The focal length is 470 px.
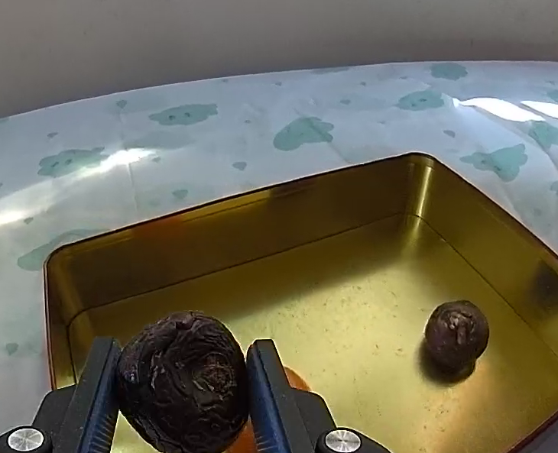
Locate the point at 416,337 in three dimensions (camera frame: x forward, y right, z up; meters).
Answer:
(0.238, 0.074, -0.057)

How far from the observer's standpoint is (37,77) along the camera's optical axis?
1.854 feet

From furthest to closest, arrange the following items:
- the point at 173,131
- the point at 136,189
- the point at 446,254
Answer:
the point at 173,131 → the point at 136,189 → the point at 446,254

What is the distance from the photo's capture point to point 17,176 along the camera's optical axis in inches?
14.26

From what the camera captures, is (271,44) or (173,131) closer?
(173,131)

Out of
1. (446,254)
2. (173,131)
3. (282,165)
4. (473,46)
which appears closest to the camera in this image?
(446,254)

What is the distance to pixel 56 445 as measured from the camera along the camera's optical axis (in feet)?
0.235

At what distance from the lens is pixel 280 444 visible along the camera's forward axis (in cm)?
8.3

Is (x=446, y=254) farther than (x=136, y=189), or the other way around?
(x=136, y=189)

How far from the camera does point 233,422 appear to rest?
0.344 ft

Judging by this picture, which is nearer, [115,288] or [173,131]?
[115,288]

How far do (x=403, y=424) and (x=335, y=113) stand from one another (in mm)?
320

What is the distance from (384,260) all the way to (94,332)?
17.5cm

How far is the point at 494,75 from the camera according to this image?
55.8 cm

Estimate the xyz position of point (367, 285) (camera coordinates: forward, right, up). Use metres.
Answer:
(0.269, 0.052, -0.034)

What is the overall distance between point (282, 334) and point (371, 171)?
112 mm

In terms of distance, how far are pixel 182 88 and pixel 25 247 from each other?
0.924ft

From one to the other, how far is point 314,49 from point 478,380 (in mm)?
538

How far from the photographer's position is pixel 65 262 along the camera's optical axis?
0.218 meters

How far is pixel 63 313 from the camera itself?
0.218 m

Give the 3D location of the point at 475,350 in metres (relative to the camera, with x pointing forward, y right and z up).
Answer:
(0.214, 0.100, -0.060)

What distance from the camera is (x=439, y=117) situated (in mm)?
450

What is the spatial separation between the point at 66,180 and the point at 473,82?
471 millimetres
